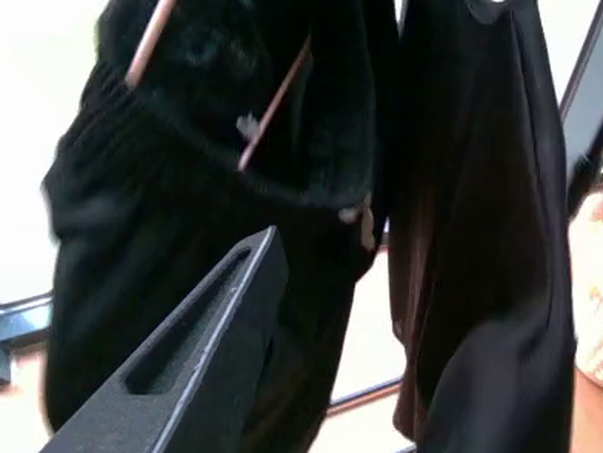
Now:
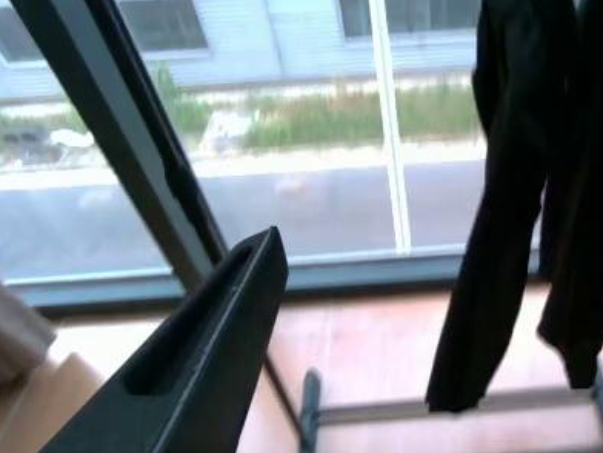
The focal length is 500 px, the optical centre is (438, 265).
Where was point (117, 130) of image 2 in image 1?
out of view
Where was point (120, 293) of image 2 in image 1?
out of view
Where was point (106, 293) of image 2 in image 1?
out of view
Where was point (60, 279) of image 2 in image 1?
out of view
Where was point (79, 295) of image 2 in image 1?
out of view
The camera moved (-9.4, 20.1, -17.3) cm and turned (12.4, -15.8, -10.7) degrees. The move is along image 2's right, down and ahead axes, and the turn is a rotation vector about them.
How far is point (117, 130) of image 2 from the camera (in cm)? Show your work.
In image 1: out of view, so can't triangulate
Depth by eye: about 73.4 cm
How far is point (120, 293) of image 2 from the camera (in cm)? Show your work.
In image 1: out of view, so can't triangulate
Depth by eye: about 142.9 cm
